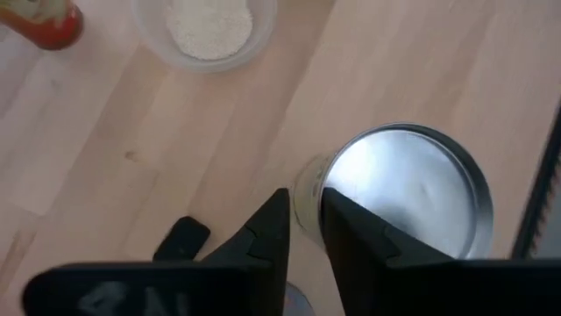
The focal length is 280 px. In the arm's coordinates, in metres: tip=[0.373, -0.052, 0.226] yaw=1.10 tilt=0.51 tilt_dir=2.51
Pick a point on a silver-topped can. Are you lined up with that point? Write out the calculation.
Silver-topped can: at (408, 190)
Going straight down, the gripper lands at: (271, 200)
Offset right in the picture ≈ 0.048 m
Offset up in the picture ≈ 0.007 m
Picture right, in the arm's axes = (cos(yaw), sin(yaw)) = (cos(1.10), sin(1.10)) = (0.454, 0.891)
Picture up, in the arm's axes = (-sin(yaw), cos(yaw)) = (-0.891, 0.454)
Move = offset right · picture right + offset up · picture up = 0.048 · (0.454, 0.891) + 0.007 · (-0.891, 0.454) = (0.016, 0.046) m
Goal = tip + move = (0.373, -0.052) + (0.016, 0.046) = (0.389, -0.006) m
Length of the move = √(0.016² + 0.046²) = 0.049 m
Lined up (within 0.02 m)? 0.049 ≥ 0.02, so no
